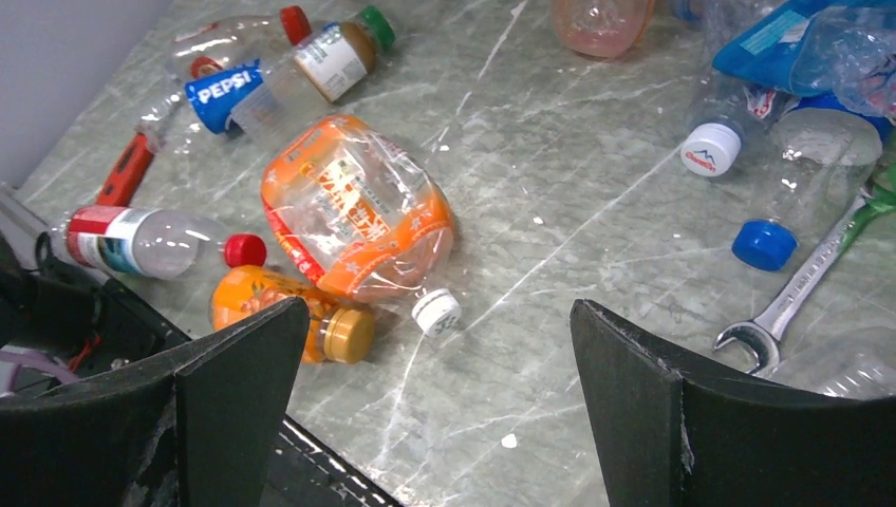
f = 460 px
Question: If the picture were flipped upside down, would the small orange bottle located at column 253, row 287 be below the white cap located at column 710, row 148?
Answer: no

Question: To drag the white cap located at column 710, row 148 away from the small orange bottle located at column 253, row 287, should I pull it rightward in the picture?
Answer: yes

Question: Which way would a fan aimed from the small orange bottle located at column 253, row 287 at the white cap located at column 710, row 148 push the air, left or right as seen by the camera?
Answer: right

